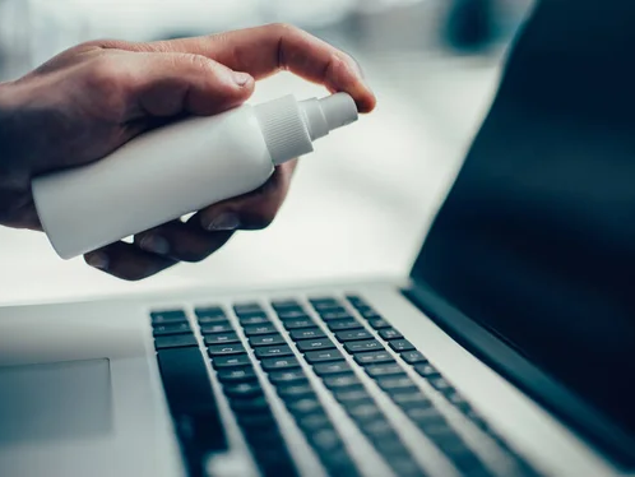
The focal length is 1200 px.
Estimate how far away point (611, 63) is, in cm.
53.2
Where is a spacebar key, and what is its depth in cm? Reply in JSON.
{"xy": [191, 401], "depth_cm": 47.0}
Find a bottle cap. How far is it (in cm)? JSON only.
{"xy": [301, 123], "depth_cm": 51.6}
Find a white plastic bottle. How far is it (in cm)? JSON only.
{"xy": [180, 170], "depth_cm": 49.9}
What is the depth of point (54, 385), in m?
0.51
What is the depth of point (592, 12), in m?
0.56
